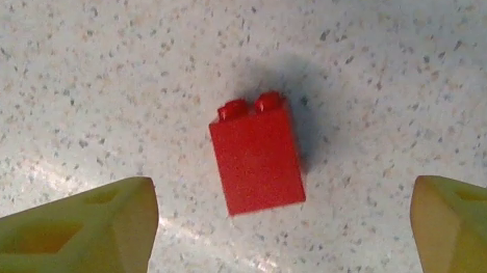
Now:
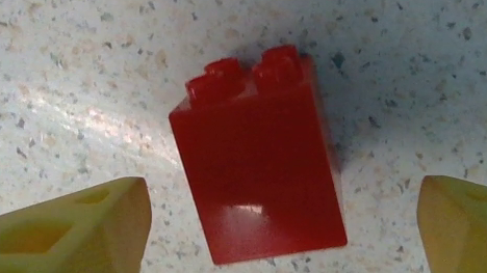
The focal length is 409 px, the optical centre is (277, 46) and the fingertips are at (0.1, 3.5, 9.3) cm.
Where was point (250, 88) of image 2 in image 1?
[253, 113]
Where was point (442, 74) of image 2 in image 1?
[366, 110]
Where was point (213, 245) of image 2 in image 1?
[230, 203]
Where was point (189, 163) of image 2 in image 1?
[219, 153]
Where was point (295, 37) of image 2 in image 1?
[278, 87]
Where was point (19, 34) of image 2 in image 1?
[109, 83]
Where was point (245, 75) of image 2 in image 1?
[249, 107]
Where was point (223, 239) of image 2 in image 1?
[235, 200]
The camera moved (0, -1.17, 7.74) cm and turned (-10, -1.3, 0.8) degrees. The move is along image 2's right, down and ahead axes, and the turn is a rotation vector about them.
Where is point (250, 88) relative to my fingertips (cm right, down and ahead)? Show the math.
In image 1: (253, 113)
Lens distortion: small
Corrected for the turn = (253, 113) rotated by (10, 1.3, -0.8) degrees = (263, 41)
Shift in y = 41 - 88 = -47 px
Pixels from centre = 41 - 46 = -5 px
Depth = (focal length * move down - pixels from centre * move ahead) / shift = (409 * (-1.17) - (-5) * 7.74) / (-47) = (-478.53 - (-38.7)) / (-47) = -439.83 / (-47) = 9.4 cm
Right of the camera = (x - centre x) * depth / focal length = (250 - 277) * 9.4 / 409 = -0.6 cm
Down from the camera = (y - centre y) * depth / focal length = (88 - 46) * 9.4 / 409 = 1.0 cm
From the fingertips = (right, down, depth) - fingertips = (-0.6, 1.0, 9.4) - (0.1, 3.5, 9.3) = (-0.7, -2.5, 0.1) cm
Between the fingers? no
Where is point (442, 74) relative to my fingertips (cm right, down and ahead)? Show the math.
In image 1: (366, 110)
Lens distortion: small
Corrected for the turn = (366, 110) rotated by (10, 1.3, -0.8) degrees = (375, 37)
Shift in x = 375 - 442 = -67 px
Pixels from centre = 375 - 277 = 98 px
Depth = (focal length * move right - pixels from centre * move ahead) / shift = (409 * 0 - 98 * 7.74) / (-67) = (0 - 758.52) / (-67) = -758.52 / (-67) = 11.3 cm
Right of the camera = (x - centre x) * depth / focal length = (442 - 277) * 11.3 / 409 = 4.6 cm
Down from the camera = (y - centre y) * depth / focal length = (74 - 46) * 11.3 / 409 = 0.8 cm
From the fingertips = (right, down, depth) - fingertips = (4.6, 0.8, 11.3) - (0.1, 3.5, 9.3) = (4.5, -2.7, 2.0) cm
Between the fingers? no
